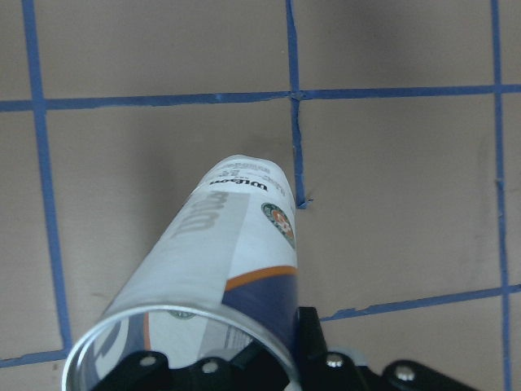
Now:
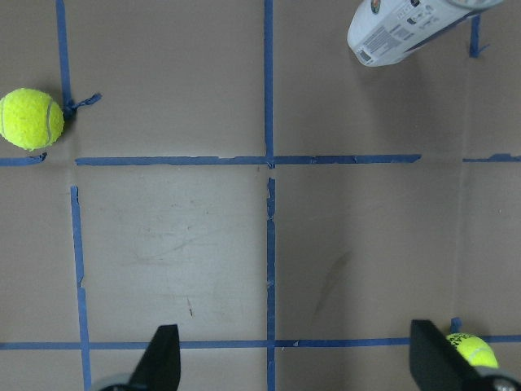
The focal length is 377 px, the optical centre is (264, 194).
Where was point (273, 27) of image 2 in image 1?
[55, 195]
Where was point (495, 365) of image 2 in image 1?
out of view
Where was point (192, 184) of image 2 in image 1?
out of view
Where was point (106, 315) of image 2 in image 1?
out of view
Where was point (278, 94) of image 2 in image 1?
[69, 275]
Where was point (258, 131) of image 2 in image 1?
[48, 321]
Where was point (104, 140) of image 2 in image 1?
out of view
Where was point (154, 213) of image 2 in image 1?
out of view
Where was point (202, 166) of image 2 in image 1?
out of view
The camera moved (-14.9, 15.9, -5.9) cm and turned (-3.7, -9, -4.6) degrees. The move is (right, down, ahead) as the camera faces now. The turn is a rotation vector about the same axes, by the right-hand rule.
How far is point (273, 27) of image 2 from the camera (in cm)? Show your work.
In image 1: (55, 195)
Lens distortion: small
Without the rotation = (55, 195) rotated by (3.7, 9, 4.6) degrees = (128, 158)
Shift in x = 128 - 273 = -145 px
Pixels from centre = 128 - 264 = -136 px
Depth = (focal length * move right - pixels from centre * move ahead) / shift = (377 * (-14.9) - (-136) * (-5.9)) / (-145) = (-5617.3 - 802.4) / (-145) = -6419.7 / (-145) = 44.3 cm
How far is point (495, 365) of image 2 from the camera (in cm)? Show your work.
In image 1: out of view, so can't triangulate
Depth by eye: about 44.1 cm
